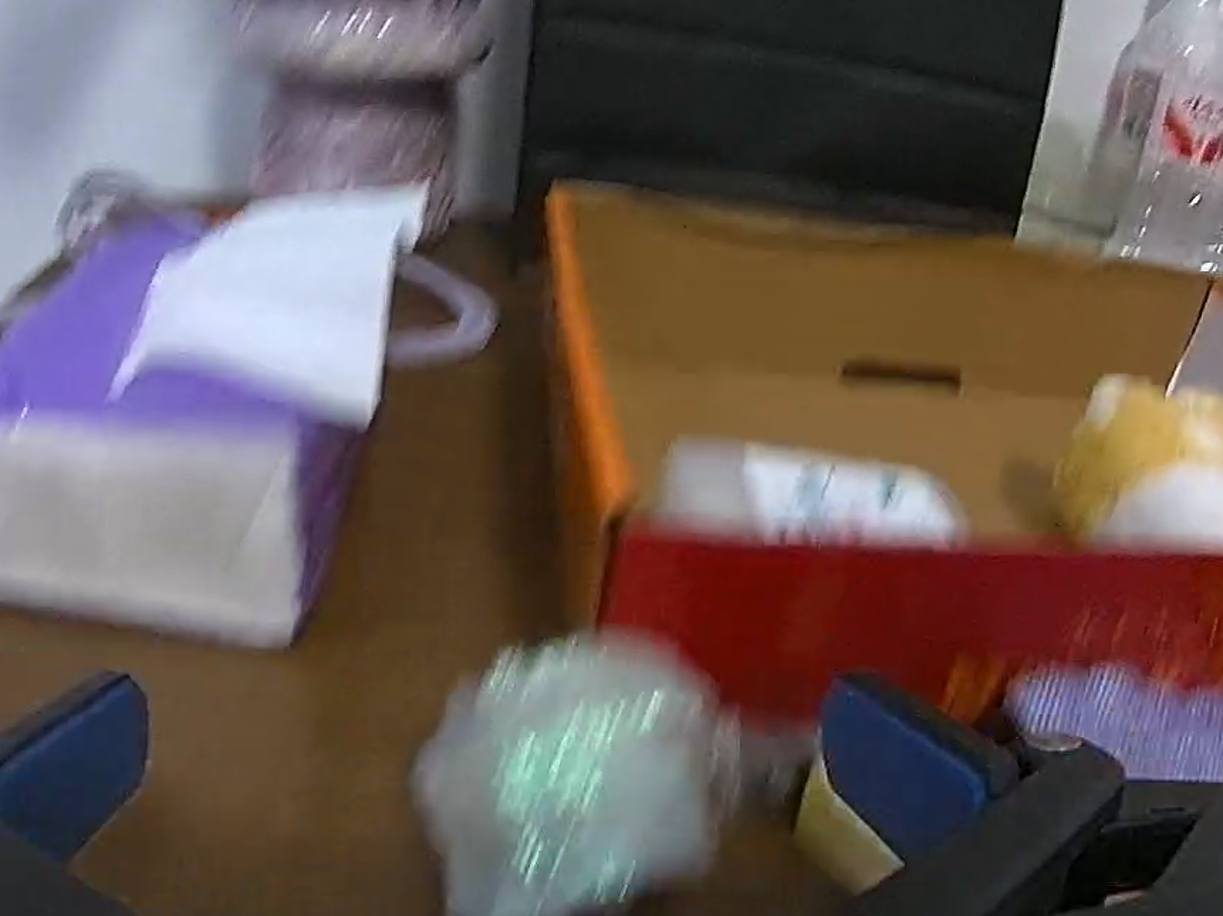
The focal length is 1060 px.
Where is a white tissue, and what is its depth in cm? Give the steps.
Pixel: (276, 301)
Edge pixels: (153, 278), (390, 308)
Size in the image = √((390 − 153)² + (308 − 278)²) = 239 px
True size ≈ 6.8 cm
Distance = focal length × true size ÷ size in the image = 1060 × 6.8 ÷ 239 = 30.2 cm
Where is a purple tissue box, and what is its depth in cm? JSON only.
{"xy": [181, 499], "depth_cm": 25.4}
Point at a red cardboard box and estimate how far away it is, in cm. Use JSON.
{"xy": [955, 358], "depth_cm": 44.2}
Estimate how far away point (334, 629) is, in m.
0.284
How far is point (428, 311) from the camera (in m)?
0.477
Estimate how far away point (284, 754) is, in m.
0.243
